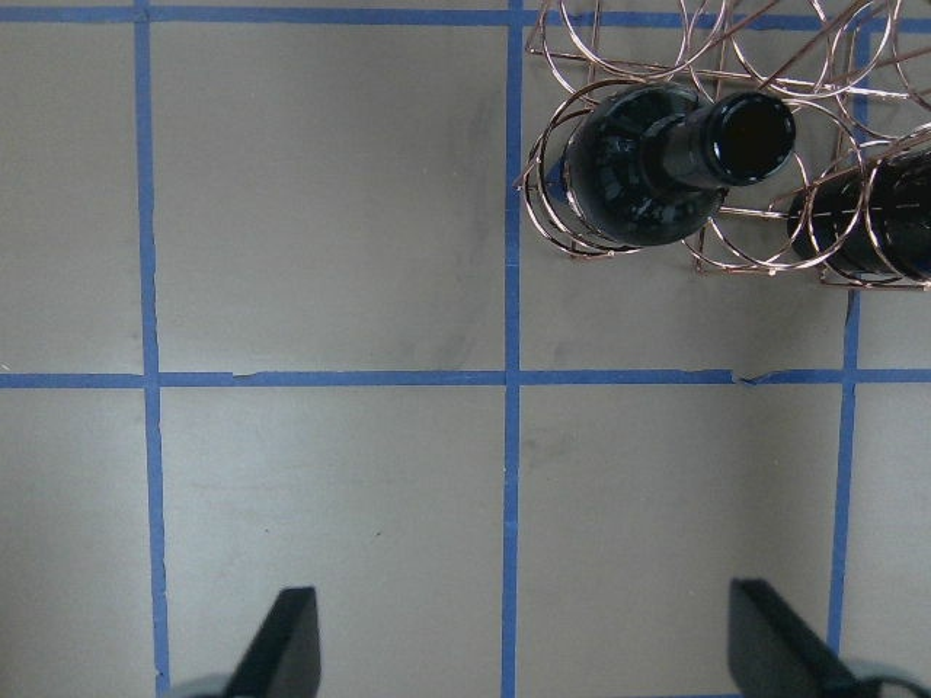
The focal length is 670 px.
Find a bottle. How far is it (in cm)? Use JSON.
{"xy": [650, 163], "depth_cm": 26.4}
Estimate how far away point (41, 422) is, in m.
0.453
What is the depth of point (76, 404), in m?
0.453
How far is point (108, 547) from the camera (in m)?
0.462
